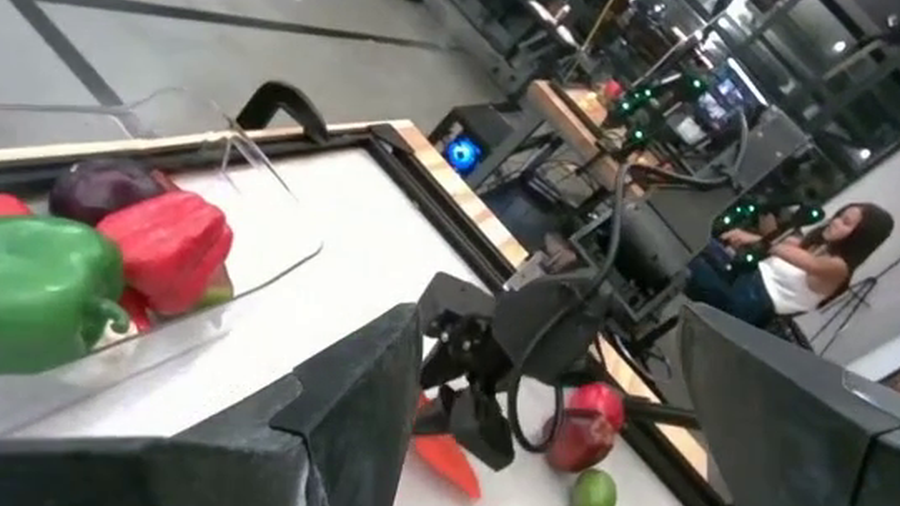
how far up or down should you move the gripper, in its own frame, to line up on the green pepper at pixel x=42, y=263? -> In the gripper's frame, the vertical correction needed to align with the green pepper at pixel x=42, y=263 is 4.2 cm down.
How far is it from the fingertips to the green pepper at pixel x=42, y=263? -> The green pepper at pixel x=42, y=263 is located 26.6 cm from the end effector's fingertips.
